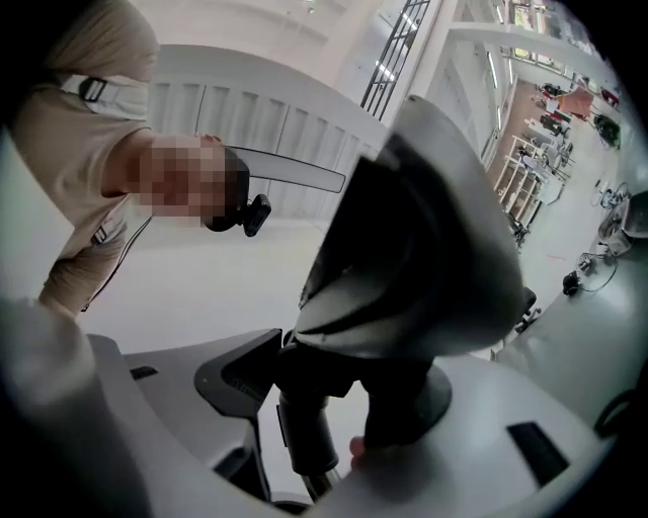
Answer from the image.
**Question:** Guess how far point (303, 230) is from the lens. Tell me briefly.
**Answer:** Along the camera's viewing axis, point (303, 230) is 64.9 inches out.

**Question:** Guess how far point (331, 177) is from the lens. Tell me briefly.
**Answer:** Along the camera's viewing axis, point (331, 177) is 52.8 inches out.

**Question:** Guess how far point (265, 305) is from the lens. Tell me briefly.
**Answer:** Along the camera's viewing axis, point (265, 305) is 30.7 inches out.

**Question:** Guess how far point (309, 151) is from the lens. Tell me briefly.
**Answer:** Along the camera's viewing axis, point (309, 151) is 55.6 inches out.

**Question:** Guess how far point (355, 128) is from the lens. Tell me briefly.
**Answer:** Along the camera's viewing axis, point (355, 128) is 53.9 inches out.

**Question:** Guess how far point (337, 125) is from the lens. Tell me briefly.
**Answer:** Along the camera's viewing axis, point (337, 125) is 52.2 inches out.

